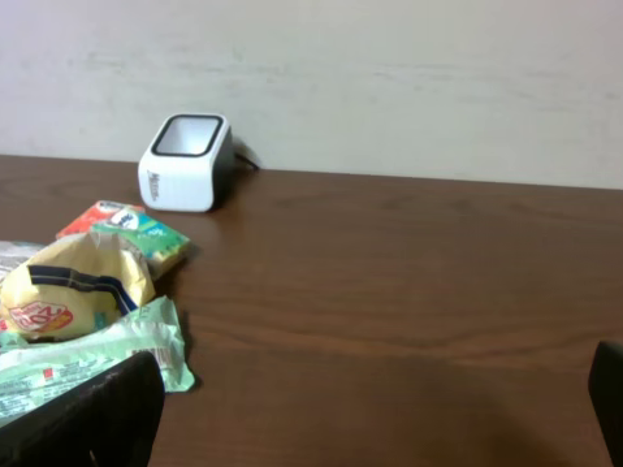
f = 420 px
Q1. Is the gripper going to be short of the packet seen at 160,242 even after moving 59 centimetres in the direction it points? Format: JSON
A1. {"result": false}

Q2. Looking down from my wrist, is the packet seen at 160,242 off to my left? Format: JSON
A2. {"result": true}

